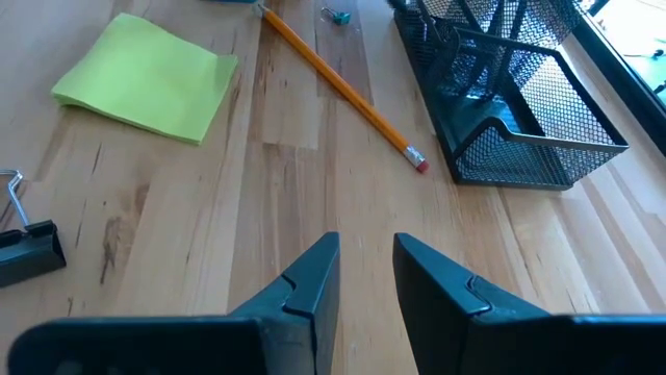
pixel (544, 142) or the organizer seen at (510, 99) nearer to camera Pixel (544, 142) is the nearer one.
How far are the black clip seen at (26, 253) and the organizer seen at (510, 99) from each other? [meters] I'd say 0.339 m.
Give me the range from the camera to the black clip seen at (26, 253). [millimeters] Roughly 127 mm from the viewpoint.
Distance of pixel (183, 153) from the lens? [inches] I'd estimate 7.2 in.
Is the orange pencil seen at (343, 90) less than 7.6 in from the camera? no
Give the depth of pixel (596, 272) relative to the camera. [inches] The depth is 8.8 in.
